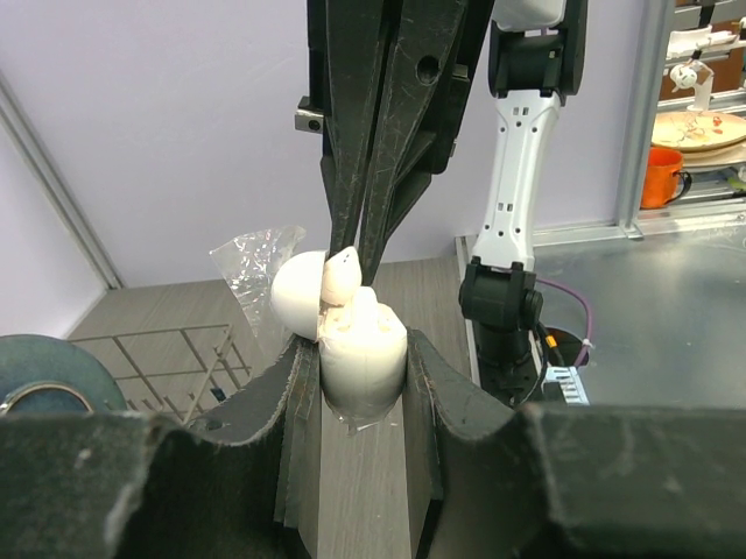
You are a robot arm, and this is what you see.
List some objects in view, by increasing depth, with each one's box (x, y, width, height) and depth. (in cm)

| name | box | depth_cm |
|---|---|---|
| orange mug | [641, 147, 51, 63] | 77.3 |
| beige plate | [683, 143, 63, 26] | 86.6 |
| beige plate | [652, 112, 94, 41] | 91.8 |

